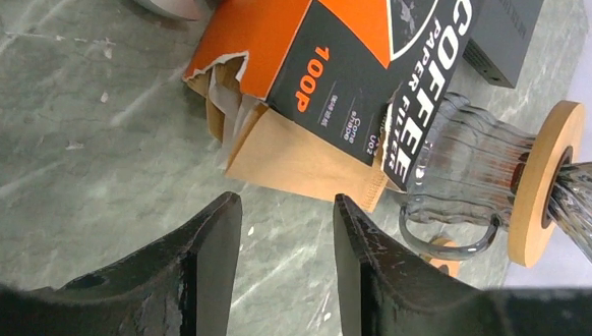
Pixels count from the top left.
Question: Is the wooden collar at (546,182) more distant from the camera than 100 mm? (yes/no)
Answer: yes

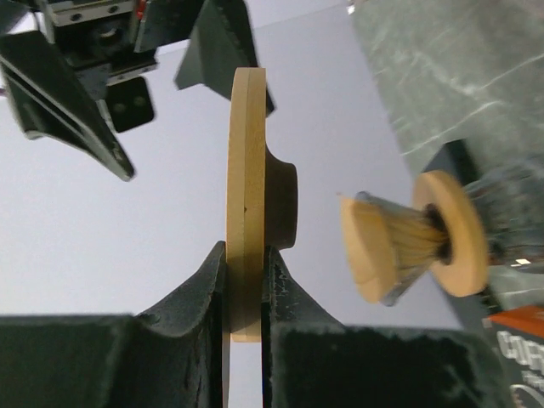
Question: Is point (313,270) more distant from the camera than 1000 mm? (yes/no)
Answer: no

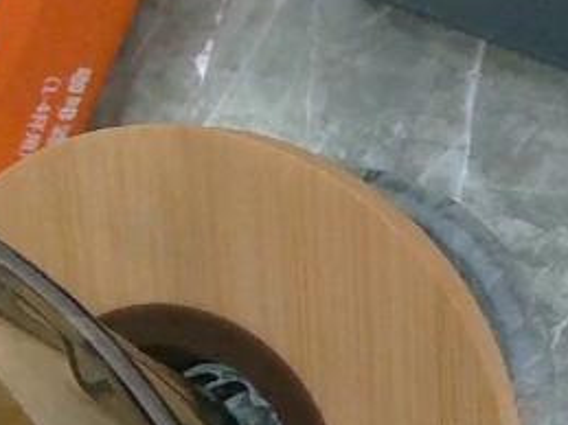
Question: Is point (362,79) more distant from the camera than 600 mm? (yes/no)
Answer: no

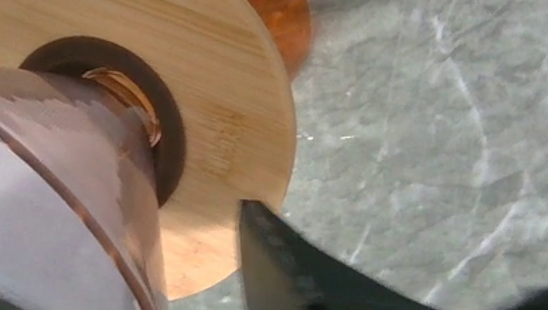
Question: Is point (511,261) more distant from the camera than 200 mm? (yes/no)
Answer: yes

